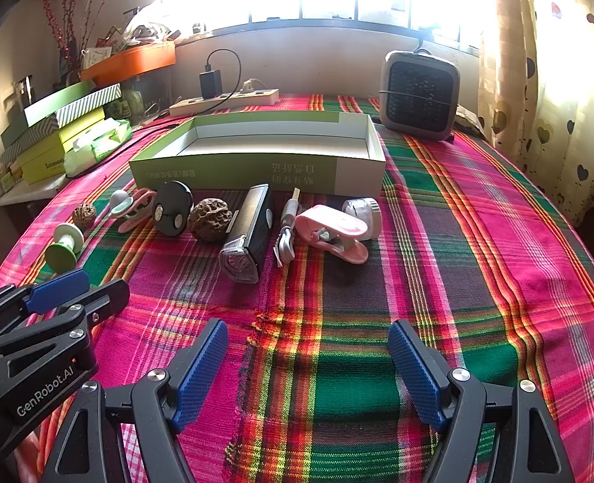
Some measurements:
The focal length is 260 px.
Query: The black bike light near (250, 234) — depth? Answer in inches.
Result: approx. 5 in
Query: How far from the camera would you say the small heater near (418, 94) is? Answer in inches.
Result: approx. 11 in
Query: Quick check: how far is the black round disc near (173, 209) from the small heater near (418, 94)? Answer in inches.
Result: approx. 13 in
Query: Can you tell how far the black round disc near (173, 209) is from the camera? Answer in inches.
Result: approx. 7 in
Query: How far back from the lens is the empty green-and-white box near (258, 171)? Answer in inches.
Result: approx. 8 in
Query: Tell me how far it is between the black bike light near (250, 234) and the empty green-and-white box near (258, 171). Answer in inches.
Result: approx. 3 in
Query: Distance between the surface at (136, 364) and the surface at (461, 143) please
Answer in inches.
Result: approx. 20 in
